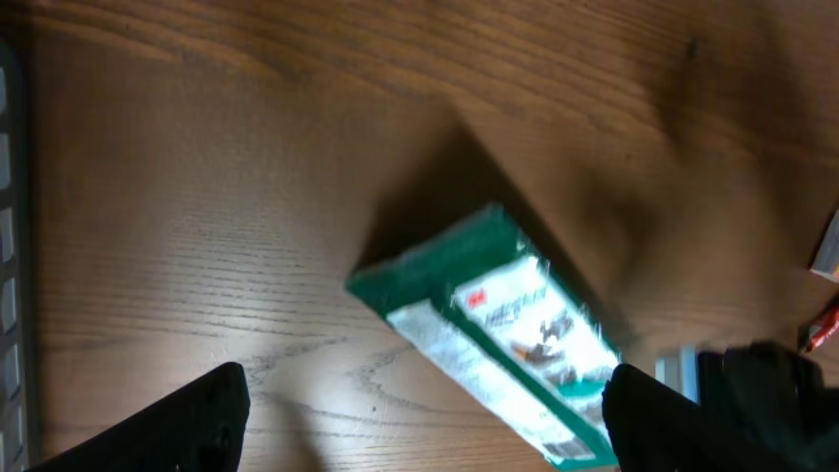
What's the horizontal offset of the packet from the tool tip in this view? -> Right: 3.2 centimeters.
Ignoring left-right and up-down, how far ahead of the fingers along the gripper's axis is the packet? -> ~17.1 centimeters.
